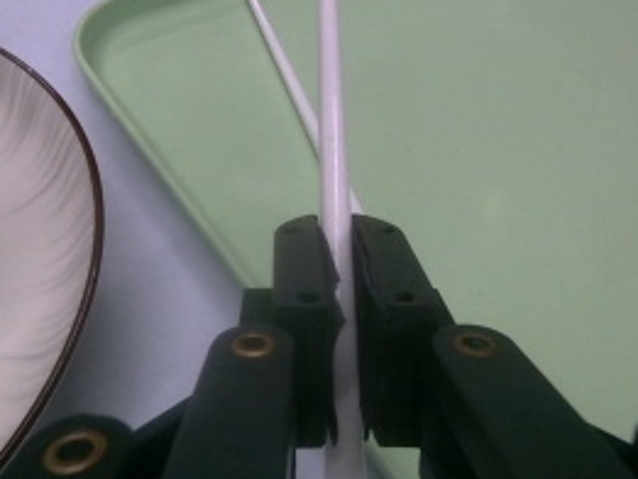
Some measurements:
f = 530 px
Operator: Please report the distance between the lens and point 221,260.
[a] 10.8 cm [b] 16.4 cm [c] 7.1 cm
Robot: [b] 16.4 cm
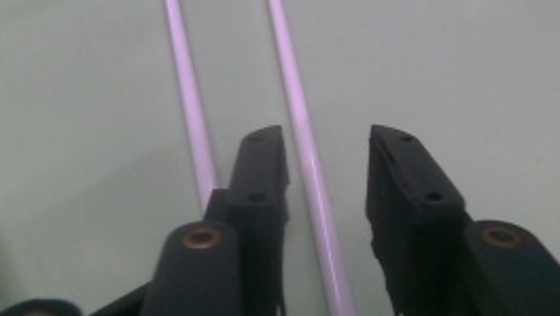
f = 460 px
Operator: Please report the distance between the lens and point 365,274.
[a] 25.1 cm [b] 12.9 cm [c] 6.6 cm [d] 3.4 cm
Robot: [b] 12.9 cm
